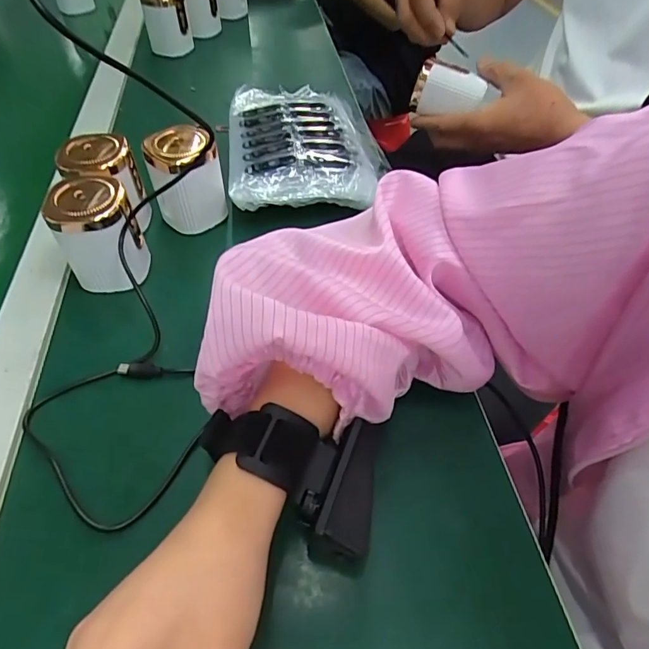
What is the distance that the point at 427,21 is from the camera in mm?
516

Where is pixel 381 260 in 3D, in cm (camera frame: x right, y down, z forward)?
(3.4, -3.8, 27.5)

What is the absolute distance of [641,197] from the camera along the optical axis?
0.669ft

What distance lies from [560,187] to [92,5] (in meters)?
0.858

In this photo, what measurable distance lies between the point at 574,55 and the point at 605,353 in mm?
502

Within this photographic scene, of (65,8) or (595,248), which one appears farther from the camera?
(65,8)

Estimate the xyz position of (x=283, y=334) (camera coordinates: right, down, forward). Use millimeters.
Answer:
(-19, 5, 210)

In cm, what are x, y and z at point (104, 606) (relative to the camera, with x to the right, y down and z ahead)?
(-8.9, 11.4, 18.7)

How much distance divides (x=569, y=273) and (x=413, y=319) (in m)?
0.085

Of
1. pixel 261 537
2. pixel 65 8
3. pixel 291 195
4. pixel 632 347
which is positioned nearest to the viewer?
pixel 261 537

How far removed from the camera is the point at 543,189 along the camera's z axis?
236 mm

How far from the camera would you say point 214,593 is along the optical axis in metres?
0.188

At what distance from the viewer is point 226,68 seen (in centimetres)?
72.8

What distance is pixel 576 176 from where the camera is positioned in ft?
0.737

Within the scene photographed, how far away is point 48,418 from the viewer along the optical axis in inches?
11.75

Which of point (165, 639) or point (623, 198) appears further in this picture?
point (623, 198)

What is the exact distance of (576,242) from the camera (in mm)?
226

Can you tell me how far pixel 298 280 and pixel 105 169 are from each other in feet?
0.710

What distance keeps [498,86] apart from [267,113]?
249 millimetres

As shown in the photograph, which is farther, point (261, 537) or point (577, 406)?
point (577, 406)

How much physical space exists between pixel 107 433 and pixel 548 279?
0.913ft

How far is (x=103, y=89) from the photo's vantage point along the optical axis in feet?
2.269

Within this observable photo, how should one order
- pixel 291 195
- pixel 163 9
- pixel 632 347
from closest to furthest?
pixel 632 347 < pixel 291 195 < pixel 163 9
